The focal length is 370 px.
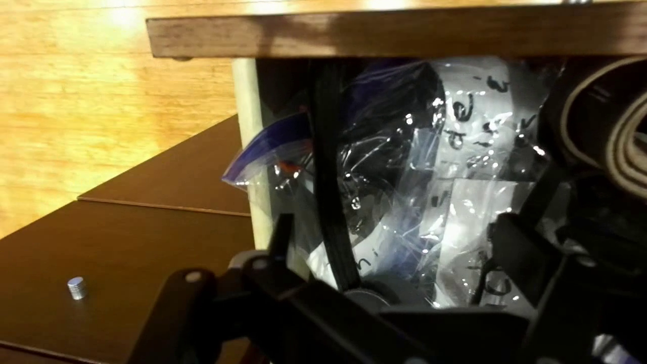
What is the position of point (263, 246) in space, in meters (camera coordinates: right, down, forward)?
(-0.036, 0.036, 0.214)

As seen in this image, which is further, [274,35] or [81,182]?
[81,182]

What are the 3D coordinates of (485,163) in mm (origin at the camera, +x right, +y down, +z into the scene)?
(96, -12, 223)

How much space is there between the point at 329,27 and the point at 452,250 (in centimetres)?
16.7

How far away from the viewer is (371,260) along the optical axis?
0.242 metres

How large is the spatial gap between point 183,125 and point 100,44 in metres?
0.376

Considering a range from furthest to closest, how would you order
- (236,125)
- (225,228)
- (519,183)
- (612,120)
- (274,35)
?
(236,125) > (225,228) > (519,183) > (612,120) > (274,35)

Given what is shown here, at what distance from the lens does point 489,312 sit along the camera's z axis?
3.77 inches

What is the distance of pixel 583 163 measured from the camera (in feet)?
0.662

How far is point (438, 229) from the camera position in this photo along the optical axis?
23.7 centimetres

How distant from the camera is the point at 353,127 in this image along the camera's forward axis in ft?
0.667

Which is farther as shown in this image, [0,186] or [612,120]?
[0,186]

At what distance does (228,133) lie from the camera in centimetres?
80.9

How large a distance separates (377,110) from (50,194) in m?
1.912

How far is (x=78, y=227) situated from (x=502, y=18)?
50.4 cm

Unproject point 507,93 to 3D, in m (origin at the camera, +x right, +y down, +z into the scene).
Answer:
(0.105, -0.052, 0.215)

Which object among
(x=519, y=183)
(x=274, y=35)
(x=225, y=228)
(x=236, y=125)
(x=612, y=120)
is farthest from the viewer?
(x=236, y=125)

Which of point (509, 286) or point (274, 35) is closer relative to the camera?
point (274, 35)

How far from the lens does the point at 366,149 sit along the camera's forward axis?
0.211m

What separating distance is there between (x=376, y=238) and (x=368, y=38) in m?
0.136

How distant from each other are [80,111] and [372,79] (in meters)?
1.559

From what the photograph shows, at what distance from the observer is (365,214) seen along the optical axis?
22.8cm

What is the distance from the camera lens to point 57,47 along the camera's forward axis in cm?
131.2
